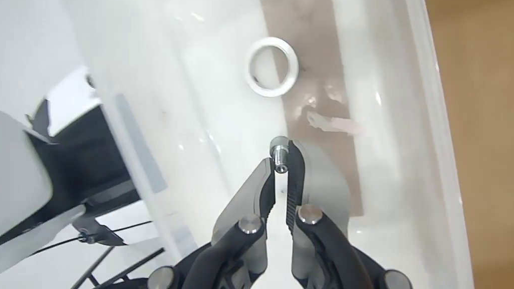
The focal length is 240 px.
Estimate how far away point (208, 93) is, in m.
0.243
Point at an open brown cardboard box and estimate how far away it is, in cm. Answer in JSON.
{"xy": [497, 104], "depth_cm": 18.3}
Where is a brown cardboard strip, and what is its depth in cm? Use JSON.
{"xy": [316, 29], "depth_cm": 20.5}
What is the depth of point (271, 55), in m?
0.219
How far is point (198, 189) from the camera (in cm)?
27.5
